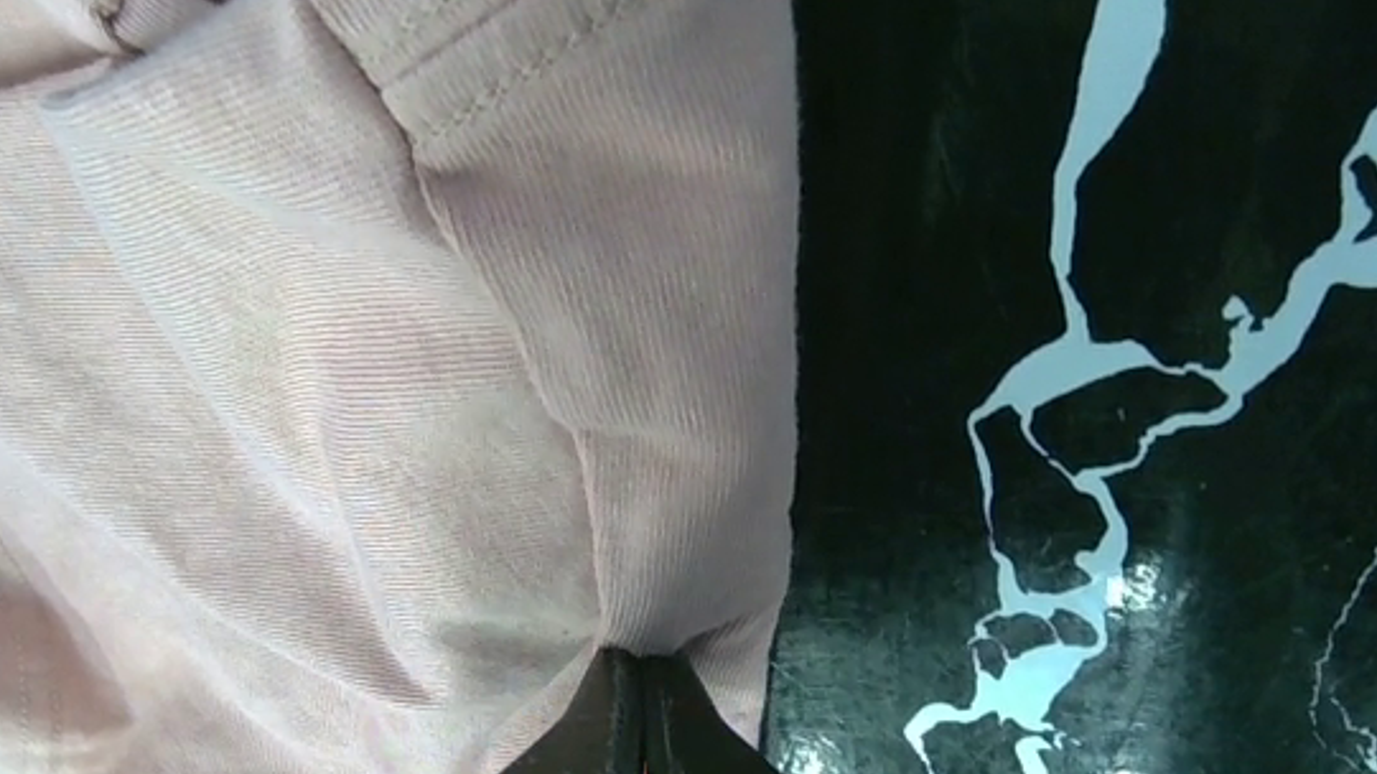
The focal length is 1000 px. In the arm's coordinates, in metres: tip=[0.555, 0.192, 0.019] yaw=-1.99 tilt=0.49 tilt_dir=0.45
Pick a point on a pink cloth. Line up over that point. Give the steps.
Pink cloth: pixel (314, 352)
Spot straight below the gripper: (661, 629)
Error right in the picture ≈ -0.042 m
Error up in the picture ≈ 0.047 m
Picture right, in the arm's axes = (cos(yaw), sin(yaw)) = (cos(-1.99), sin(-1.99)) = (-0.407, -0.913)
Picture up, in the arm's axes = (-sin(yaw), cos(yaw)) = (0.913, -0.407)
Move = error right × picture right + error up × picture up = -0.042 × (-0.407, -0.913) + 0.047 × (0.913, -0.407) = (0.060, 0.019) m
Goal = tip + move = (0.555, 0.192) + (0.060, 0.019) = (0.615, 0.211) m
Distance to move = √(0.060² + 0.019²) = 0.063 m
Lined up before the move (within 0.02 m)? 0.063 ≥ 0.02, so no
